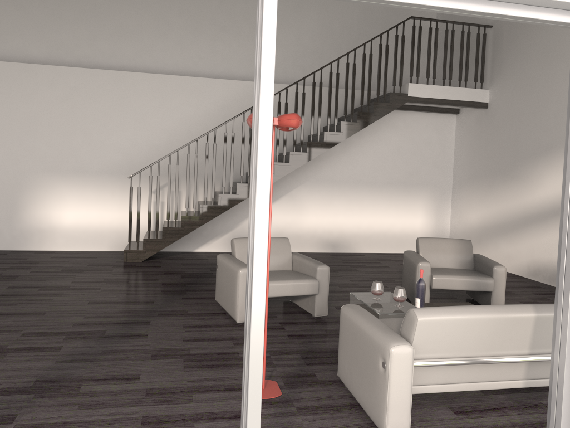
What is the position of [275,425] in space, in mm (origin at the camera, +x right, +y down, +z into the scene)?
(-55, 1296, 2776)

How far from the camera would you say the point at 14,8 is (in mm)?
8691

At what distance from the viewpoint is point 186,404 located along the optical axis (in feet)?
9.79

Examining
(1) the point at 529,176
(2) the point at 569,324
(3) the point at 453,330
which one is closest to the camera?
(2) the point at 569,324

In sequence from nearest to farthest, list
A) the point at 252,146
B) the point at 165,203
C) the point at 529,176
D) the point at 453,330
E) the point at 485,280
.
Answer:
the point at 252,146 < the point at 453,330 < the point at 485,280 < the point at 529,176 < the point at 165,203

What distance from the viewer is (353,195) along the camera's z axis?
9131 millimetres

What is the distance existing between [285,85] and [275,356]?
19.3ft

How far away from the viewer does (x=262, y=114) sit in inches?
75.6

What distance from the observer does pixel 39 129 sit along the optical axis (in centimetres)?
795

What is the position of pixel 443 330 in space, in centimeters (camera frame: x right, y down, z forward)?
(87, 74, 269)

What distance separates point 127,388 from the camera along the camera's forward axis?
10.4 feet

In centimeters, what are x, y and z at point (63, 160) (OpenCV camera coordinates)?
(-361, -57, 805)

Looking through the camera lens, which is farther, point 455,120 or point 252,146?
point 455,120

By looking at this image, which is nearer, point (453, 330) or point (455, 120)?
point (453, 330)

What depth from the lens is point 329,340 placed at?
4.24m

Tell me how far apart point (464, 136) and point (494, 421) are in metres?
7.04

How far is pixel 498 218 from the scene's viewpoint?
8.14 metres

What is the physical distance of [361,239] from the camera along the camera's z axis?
921 centimetres

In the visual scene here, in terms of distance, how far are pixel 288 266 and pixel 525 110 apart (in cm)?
476

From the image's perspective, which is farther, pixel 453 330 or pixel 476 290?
pixel 476 290

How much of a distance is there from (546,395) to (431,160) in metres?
6.52

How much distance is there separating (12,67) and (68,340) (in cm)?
563

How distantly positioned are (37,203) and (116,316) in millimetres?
4244
